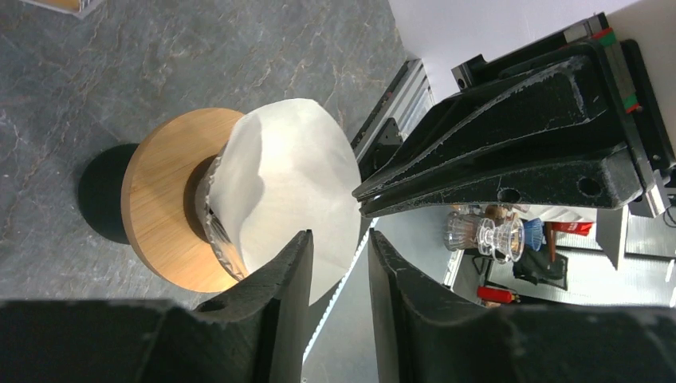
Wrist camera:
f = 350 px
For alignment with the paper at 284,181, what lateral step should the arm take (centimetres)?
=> left 2.5 centimetres
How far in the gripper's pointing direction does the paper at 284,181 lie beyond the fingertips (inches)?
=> 0.9 inches
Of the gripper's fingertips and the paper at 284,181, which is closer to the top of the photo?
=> the paper at 284,181
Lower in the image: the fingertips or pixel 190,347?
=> pixel 190,347
